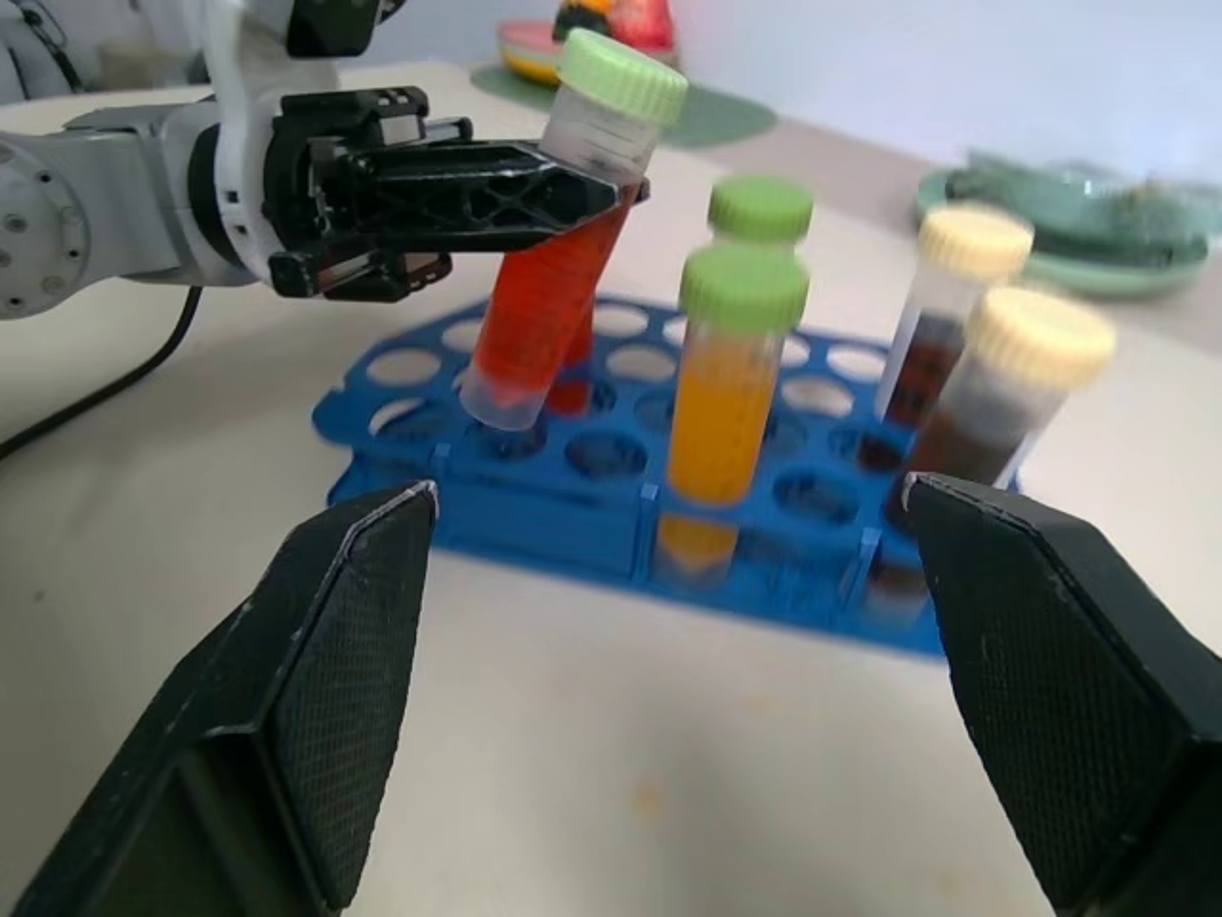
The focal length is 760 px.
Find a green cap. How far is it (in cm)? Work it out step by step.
Position in the image: (621, 77)
Opposite edges: (563, 50), (680, 106)
Apparent size = sqrt((680 - 563)^2 + (106 - 50)^2) = 130 px
True size ≈ 3.1 cm
Distance from the camera = focal length * true size / apparent size = 760 * 3.1 / 130 = 18.1 cm
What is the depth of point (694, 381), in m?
0.21
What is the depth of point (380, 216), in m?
0.21
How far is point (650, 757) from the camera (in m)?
0.21
